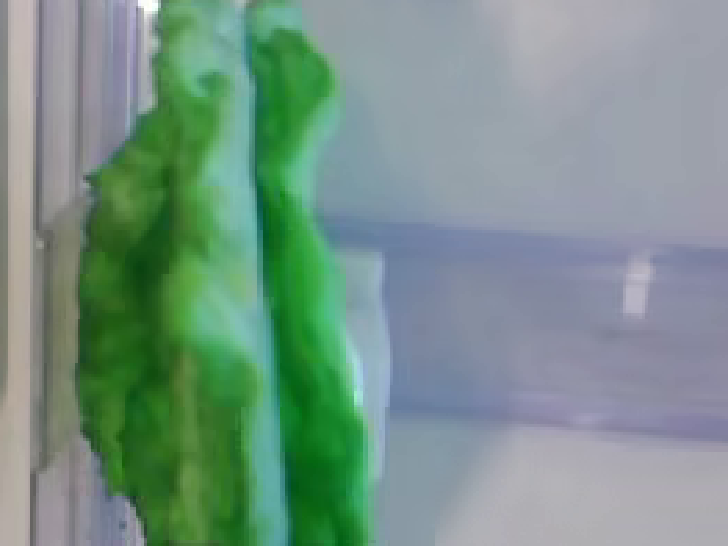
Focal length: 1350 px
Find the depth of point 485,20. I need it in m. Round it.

0.22

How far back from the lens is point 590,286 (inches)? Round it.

9

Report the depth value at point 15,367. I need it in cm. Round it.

24

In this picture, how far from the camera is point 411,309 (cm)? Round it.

23

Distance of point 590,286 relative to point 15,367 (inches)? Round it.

4

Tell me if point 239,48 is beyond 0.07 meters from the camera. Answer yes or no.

Yes

